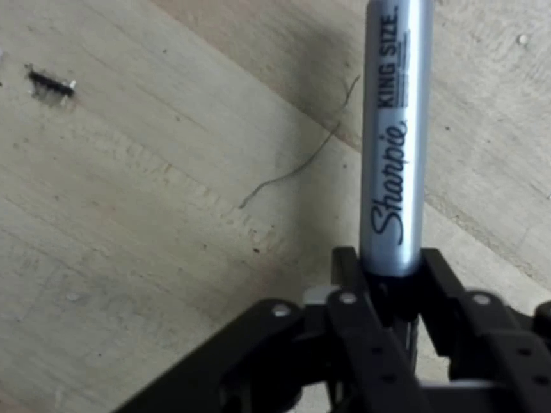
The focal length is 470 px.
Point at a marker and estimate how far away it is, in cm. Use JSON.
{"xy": [393, 153], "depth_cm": 14.6}
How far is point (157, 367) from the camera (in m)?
0.20
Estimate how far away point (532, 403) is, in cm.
8.2
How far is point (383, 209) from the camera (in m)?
0.15
